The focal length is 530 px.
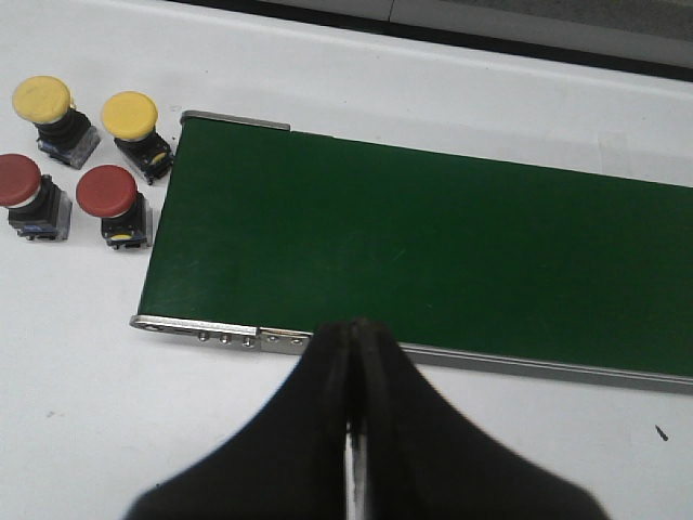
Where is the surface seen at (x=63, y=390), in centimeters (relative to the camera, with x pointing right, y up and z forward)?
(-20.0, -10.9, 37.7)

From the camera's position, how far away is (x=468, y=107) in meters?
0.507

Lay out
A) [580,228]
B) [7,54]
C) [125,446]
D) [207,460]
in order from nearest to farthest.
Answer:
[207,460] → [125,446] → [580,228] → [7,54]

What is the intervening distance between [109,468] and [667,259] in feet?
1.384

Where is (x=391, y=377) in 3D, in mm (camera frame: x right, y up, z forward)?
(7, -24, 89)

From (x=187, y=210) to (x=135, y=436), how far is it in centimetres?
16.1

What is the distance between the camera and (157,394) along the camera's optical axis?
38.4 centimetres

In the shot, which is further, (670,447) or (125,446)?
(670,447)

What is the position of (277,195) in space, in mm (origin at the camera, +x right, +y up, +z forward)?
(-49, 29, 377)

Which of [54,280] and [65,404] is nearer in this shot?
[65,404]

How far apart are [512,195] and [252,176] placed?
0.192 m

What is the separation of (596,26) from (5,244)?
1.777 ft

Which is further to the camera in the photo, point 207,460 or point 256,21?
point 256,21

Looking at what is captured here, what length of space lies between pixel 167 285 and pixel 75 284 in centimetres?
10.8

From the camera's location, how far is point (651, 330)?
371 mm

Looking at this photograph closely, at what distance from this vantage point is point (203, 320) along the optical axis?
1.109 feet

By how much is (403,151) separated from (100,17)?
316mm

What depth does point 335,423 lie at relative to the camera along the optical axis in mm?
86

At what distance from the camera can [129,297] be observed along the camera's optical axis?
405mm

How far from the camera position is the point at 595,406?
1.372ft

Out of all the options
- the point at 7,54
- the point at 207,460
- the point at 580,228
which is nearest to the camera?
the point at 207,460

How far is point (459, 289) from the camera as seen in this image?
367 millimetres

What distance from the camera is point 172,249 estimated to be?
35.3 centimetres
